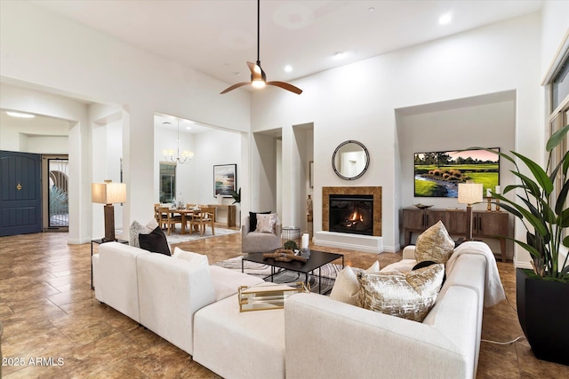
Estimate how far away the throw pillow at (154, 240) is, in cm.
272.9
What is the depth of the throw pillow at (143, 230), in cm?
290.0
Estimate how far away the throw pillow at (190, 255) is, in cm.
236.3
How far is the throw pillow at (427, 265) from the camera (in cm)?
212.5
